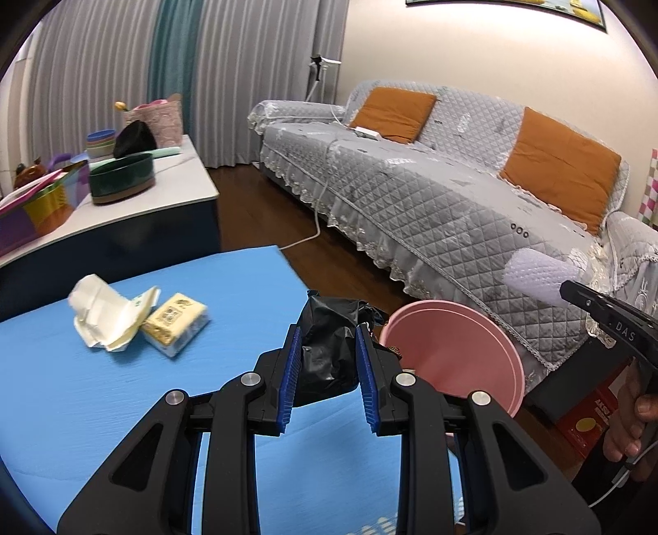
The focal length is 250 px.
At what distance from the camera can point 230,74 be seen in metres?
1.483

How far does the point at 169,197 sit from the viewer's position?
33.0cm

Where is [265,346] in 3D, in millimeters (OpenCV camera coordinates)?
(-70, 86, 262)

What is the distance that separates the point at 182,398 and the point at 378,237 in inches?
31.77

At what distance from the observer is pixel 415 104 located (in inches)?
45.95

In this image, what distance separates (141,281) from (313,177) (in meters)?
0.902

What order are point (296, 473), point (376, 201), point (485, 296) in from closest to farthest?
1. point (296, 473)
2. point (485, 296)
3. point (376, 201)

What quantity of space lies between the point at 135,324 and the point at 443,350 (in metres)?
0.501

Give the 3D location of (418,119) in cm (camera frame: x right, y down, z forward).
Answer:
(49.9, -83.8, 118.6)

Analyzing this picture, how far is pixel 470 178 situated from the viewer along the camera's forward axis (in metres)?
0.695

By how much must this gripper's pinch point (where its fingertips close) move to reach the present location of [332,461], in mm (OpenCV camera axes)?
(3, 130, 39)

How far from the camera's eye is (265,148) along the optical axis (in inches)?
58.89

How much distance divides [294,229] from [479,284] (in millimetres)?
835

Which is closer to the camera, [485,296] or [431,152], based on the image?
[485,296]

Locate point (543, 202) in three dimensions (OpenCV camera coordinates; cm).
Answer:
(82.8, -25.5, 69.7)

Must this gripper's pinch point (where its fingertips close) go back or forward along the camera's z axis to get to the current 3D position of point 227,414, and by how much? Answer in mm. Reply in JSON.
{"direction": "back", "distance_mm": 72}

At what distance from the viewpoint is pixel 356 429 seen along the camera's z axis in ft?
0.648

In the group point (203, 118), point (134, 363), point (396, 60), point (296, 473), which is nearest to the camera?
point (296, 473)

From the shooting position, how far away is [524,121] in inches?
27.99

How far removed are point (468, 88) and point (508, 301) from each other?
1.268 meters

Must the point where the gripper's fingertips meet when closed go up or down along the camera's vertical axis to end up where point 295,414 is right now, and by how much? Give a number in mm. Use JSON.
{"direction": "down", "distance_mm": 99}

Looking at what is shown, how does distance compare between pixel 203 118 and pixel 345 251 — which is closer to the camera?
pixel 345 251

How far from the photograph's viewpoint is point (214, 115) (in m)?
1.639

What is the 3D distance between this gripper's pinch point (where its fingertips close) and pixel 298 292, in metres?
0.216

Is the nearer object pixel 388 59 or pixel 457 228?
pixel 457 228

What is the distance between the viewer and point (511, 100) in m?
0.820

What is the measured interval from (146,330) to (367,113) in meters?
1.616
